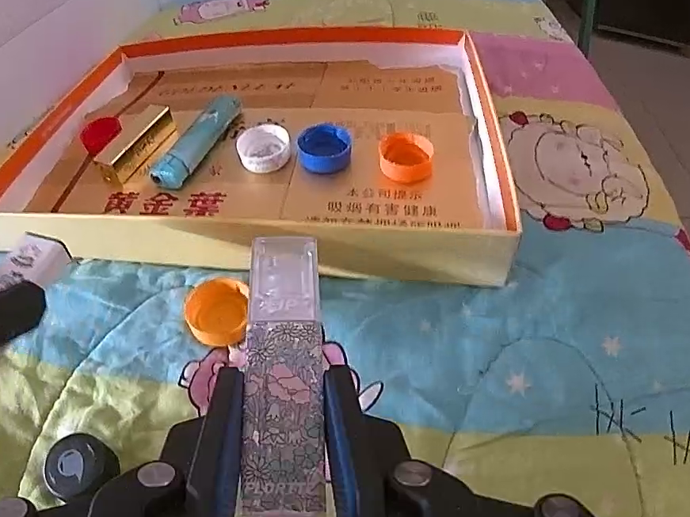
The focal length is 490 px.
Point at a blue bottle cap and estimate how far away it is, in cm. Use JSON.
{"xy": [325, 150], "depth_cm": 27.7}
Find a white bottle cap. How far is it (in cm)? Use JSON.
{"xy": [264, 150], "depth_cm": 28.4}
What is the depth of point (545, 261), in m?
0.210
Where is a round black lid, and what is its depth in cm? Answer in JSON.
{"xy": [78, 470], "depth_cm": 15.7}
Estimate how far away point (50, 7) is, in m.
0.402
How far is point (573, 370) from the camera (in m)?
0.171
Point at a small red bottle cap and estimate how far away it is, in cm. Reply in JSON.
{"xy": [99, 135], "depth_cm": 31.3}
